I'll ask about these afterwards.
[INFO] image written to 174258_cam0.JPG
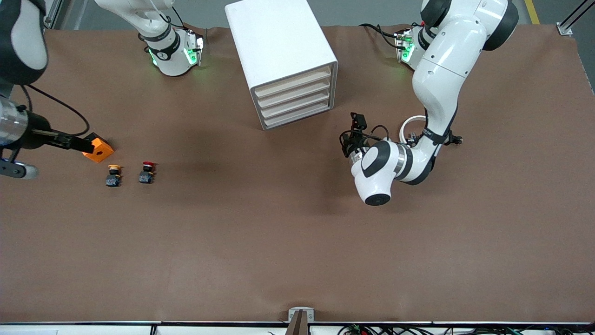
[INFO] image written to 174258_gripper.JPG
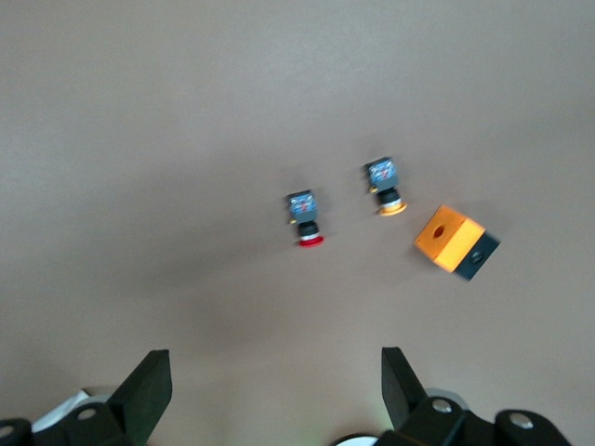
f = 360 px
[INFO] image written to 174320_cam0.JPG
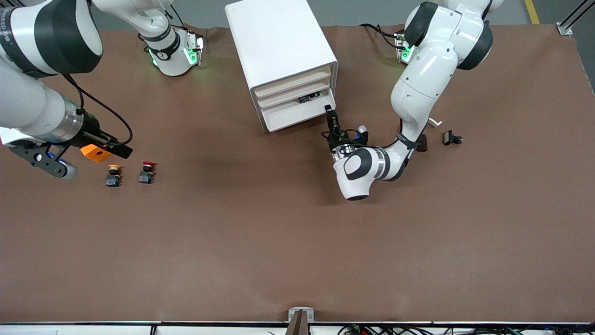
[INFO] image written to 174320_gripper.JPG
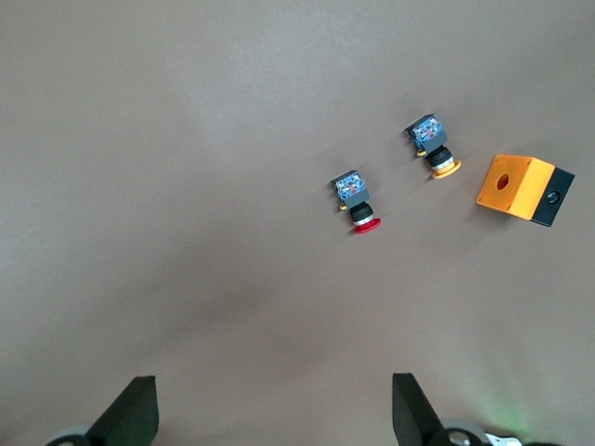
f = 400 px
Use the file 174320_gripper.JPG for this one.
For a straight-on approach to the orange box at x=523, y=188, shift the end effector 28 cm to the right and 8 cm up.
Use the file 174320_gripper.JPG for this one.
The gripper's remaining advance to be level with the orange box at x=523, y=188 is 33 cm.
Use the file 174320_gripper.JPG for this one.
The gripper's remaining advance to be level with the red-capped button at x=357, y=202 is 35 cm.
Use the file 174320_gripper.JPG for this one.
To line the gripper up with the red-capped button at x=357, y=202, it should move 8 cm to the right and 6 cm up.
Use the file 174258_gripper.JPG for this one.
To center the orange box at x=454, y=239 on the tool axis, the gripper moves 22 cm to the right and 0 cm up.
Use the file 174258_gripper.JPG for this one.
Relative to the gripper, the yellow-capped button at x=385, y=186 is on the right.
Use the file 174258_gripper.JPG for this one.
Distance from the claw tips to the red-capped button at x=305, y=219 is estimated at 35 cm.
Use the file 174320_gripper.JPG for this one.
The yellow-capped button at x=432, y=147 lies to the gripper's right.
